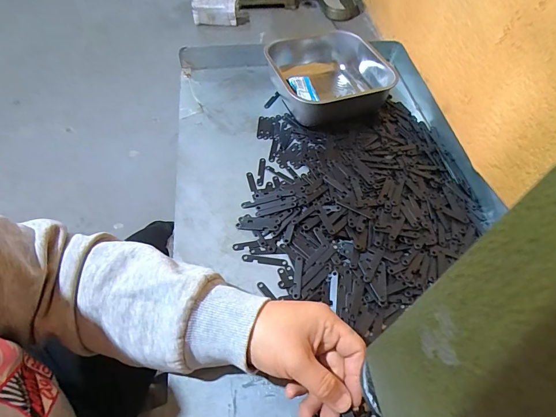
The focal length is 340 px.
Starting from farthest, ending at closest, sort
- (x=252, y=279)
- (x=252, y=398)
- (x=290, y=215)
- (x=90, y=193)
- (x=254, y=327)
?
(x=90, y=193) > (x=290, y=215) > (x=252, y=279) > (x=252, y=398) > (x=254, y=327)

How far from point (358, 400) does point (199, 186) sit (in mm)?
309

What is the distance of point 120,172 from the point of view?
5.557 ft

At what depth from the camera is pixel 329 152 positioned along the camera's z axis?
1.628 ft

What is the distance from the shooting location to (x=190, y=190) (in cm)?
44.8

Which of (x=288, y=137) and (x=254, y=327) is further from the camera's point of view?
(x=288, y=137)

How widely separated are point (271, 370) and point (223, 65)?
0.52 meters

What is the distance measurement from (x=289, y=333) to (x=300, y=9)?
251.6 cm

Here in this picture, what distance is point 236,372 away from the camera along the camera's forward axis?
0.32 m

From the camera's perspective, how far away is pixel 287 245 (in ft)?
1.32

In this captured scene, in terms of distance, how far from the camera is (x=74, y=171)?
5.388ft

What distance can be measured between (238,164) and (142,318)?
0.828 ft

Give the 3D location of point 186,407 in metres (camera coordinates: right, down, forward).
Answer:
(-0.082, 0.178, 0.305)

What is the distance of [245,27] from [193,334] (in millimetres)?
2387

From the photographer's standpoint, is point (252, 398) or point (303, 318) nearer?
point (303, 318)

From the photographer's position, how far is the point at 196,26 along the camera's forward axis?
2.27 meters

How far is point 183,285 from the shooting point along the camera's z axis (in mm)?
285

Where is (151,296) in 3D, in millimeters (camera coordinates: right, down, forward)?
(-108, 76, 292)

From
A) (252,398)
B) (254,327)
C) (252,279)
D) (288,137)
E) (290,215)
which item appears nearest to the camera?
(254,327)

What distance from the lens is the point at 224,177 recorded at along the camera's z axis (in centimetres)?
46.6

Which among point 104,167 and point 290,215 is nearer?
point 290,215

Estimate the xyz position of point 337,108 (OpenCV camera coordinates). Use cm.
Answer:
(8.5, -14.4, 49.3)

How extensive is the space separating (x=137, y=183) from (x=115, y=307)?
152.9cm
